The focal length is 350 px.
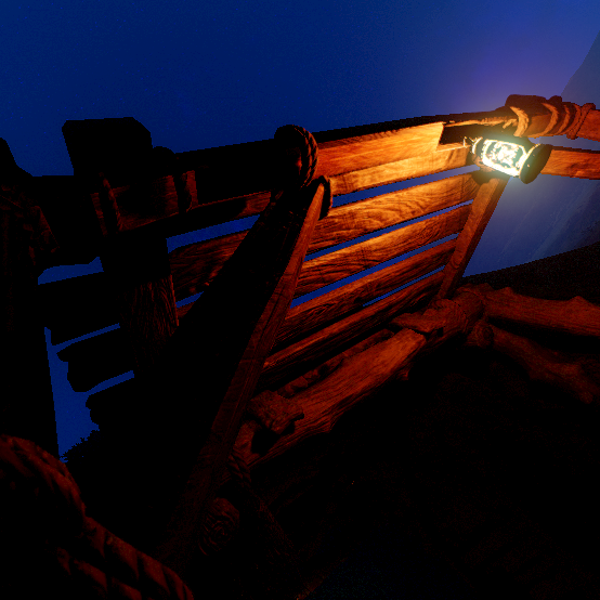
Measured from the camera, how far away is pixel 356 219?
273 cm

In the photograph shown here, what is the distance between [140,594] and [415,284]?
4152 mm

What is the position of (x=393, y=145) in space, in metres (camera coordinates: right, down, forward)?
(0.54, -0.89, 2.00)

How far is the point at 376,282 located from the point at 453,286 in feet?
5.61

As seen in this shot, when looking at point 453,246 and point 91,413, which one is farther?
point 453,246

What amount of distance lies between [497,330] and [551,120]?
2.63 metres

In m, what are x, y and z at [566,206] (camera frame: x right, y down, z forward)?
(56.28, -19.87, 74.29)

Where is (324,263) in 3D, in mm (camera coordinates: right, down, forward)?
(197, -295, 2771)

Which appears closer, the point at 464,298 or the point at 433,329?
the point at 433,329

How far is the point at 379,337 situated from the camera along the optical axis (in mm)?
4258

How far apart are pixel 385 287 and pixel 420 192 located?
102 cm

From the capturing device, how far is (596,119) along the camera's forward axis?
3.34m

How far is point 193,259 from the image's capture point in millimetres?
1966

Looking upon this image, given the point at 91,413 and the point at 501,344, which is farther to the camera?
the point at 501,344

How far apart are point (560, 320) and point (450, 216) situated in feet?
5.85

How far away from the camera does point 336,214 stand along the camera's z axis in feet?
8.35

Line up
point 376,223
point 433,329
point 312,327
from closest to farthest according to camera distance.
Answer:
1. point 376,223
2. point 312,327
3. point 433,329

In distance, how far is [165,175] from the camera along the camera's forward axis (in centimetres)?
127

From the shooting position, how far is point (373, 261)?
10.6ft

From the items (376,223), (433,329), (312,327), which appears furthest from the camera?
(433,329)

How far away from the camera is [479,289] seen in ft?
15.7

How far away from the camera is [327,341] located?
3484mm

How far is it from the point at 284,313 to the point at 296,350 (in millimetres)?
2099
